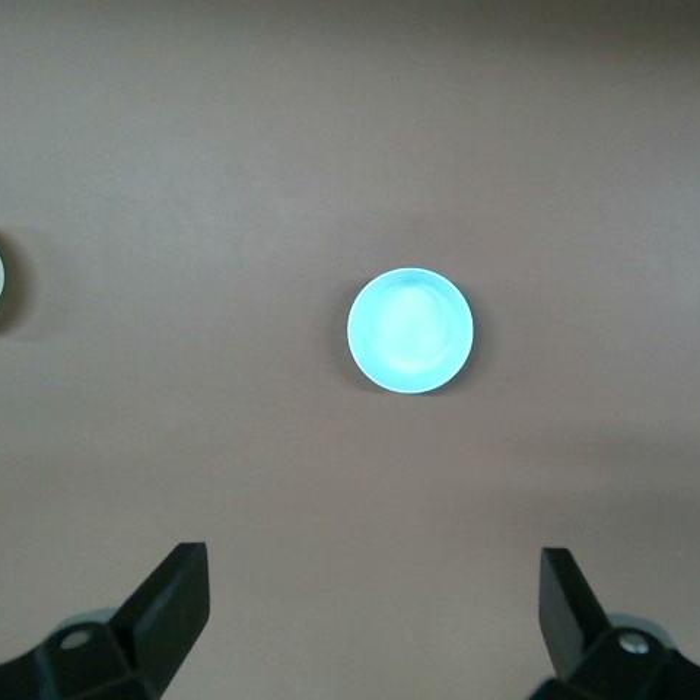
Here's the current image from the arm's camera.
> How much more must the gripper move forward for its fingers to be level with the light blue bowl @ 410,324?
About 42 cm.
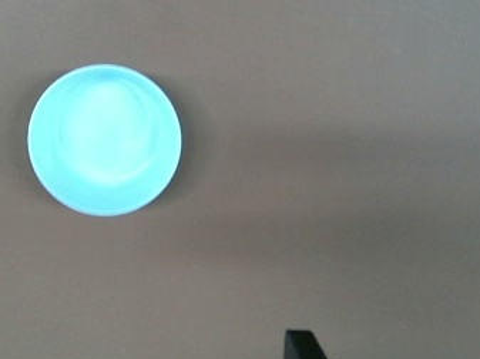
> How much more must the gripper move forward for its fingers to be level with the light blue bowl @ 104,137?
About 32 cm.
